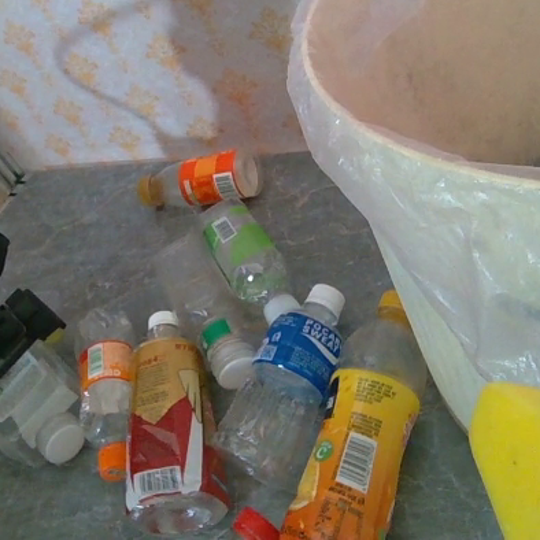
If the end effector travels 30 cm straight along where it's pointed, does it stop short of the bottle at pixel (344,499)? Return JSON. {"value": false}
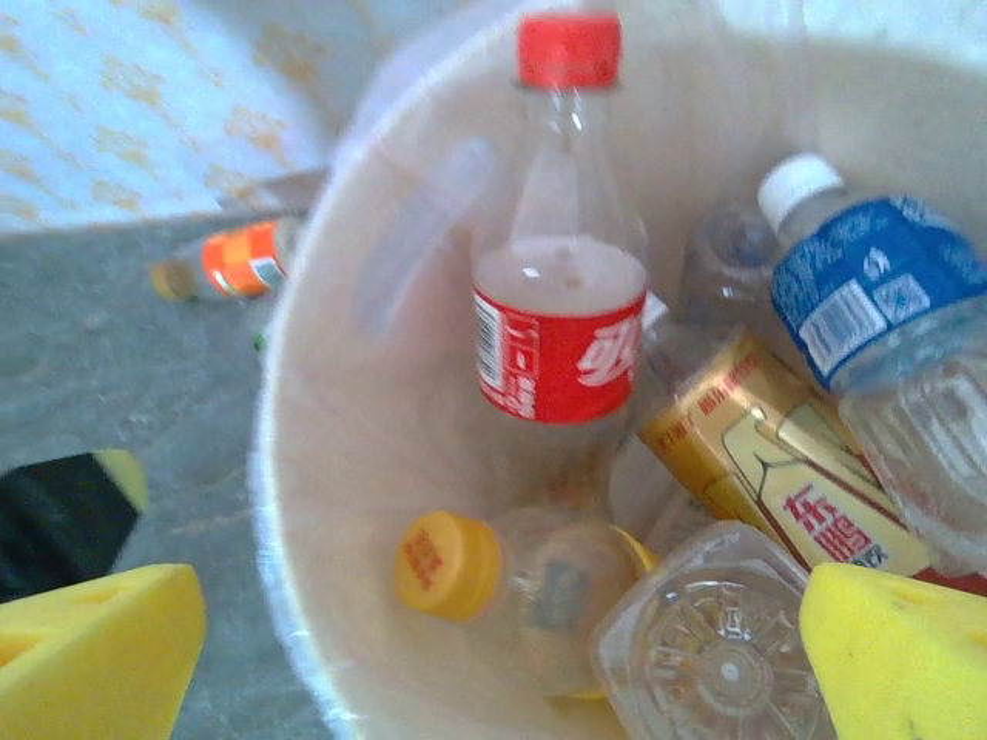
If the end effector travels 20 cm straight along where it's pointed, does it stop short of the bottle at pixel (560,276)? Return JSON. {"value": false}
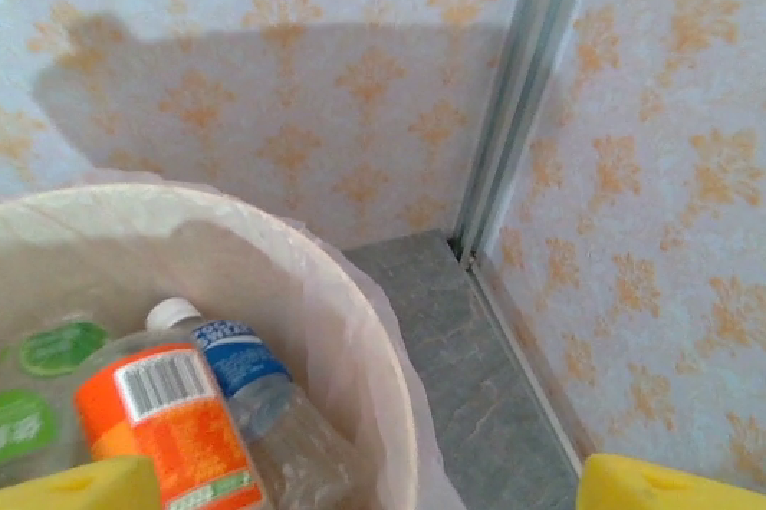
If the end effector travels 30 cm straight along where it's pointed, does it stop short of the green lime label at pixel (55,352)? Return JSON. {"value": false}
